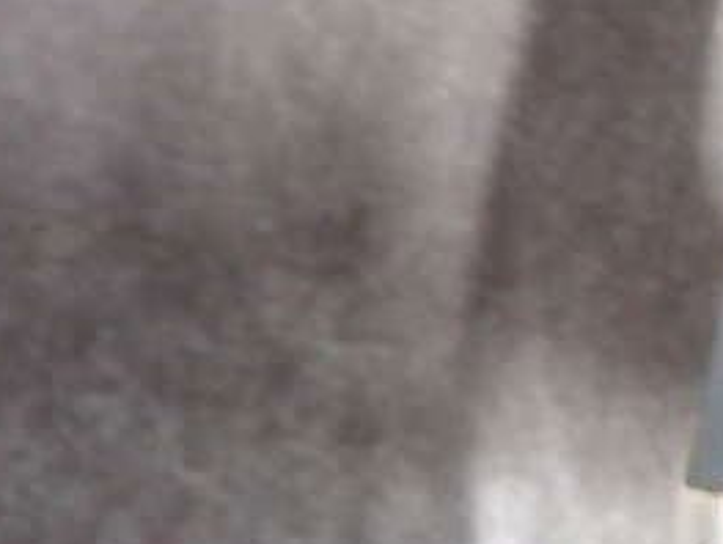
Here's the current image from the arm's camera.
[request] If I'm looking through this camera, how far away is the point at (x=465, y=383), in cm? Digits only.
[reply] 14.8
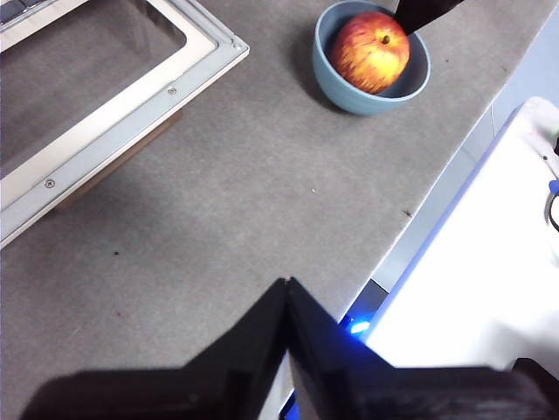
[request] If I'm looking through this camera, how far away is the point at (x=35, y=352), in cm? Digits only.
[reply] 30.0
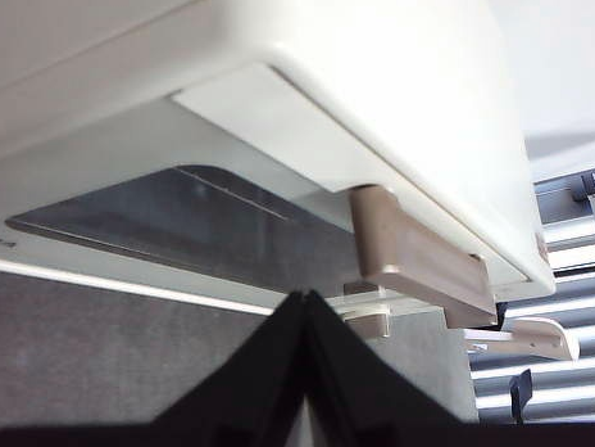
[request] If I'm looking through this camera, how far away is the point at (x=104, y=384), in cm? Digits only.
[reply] 31.8
